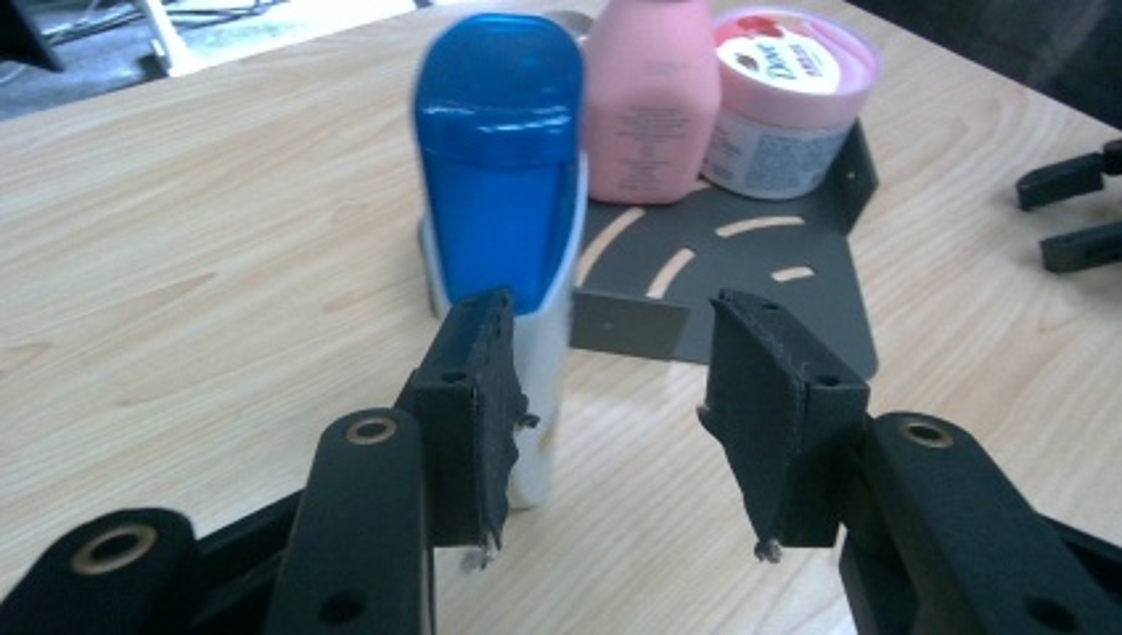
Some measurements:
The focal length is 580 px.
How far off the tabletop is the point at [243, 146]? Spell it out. zero centimetres
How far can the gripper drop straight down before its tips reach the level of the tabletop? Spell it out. thirteen centimetres
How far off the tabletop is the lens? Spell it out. twenty-two centimetres
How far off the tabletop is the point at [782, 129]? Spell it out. five centimetres
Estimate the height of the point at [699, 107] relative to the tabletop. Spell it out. seven centimetres
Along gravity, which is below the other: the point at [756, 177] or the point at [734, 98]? the point at [756, 177]
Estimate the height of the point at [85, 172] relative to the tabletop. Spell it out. zero centimetres
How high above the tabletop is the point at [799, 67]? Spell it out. seven centimetres
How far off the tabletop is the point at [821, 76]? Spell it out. seven centimetres
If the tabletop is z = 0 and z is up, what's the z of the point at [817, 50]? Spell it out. seven centimetres
